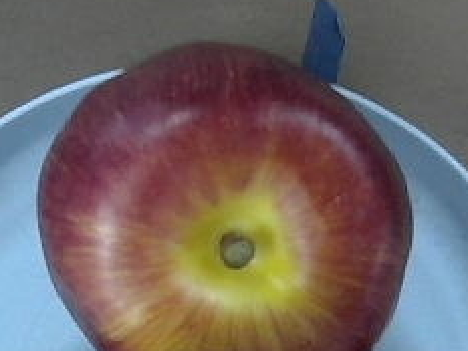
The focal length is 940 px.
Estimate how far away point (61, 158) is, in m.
0.184
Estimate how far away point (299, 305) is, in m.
0.178
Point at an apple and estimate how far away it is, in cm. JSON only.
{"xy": [224, 204], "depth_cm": 17.6}
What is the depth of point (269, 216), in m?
0.177
